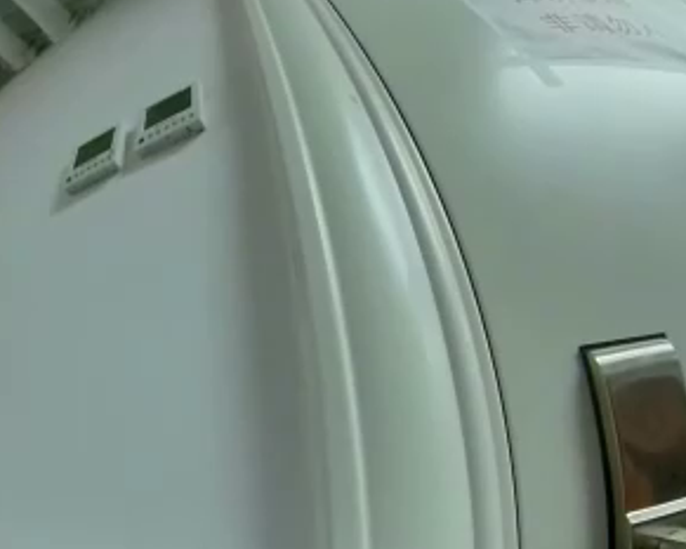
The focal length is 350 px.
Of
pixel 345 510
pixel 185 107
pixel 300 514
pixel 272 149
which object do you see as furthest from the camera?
pixel 185 107

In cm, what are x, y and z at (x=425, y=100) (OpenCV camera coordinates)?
(8.4, -16.6, 36.2)

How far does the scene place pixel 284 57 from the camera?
0.388 metres

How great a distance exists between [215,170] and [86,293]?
0.181 metres

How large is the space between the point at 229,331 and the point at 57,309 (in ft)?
0.690

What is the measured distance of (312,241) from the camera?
25.1 centimetres

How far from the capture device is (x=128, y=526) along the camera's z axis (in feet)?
0.597

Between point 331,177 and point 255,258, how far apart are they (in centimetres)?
8.5

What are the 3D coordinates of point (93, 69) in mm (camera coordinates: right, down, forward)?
(-436, -441, 576)

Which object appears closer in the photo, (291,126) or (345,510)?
(345,510)

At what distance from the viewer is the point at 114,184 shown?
1.216ft

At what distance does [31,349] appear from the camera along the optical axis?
0.271 m

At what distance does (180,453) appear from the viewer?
211mm

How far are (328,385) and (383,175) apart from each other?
0.180 metres

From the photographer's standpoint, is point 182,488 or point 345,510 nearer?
point 345,510

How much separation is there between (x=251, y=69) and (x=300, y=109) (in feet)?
0.530

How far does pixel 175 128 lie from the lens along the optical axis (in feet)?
1.231

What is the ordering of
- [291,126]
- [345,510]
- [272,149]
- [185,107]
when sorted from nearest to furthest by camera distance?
[345,510] → [291,126] → [272,149] → [185,107]

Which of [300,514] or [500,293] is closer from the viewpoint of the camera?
[300,514]

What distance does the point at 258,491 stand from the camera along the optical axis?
19.7cm

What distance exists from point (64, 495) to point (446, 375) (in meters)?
0.314

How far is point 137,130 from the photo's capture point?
1.296 ft

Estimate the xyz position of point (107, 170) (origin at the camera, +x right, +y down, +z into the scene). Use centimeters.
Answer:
(-26.9, -14.3, 37.6)
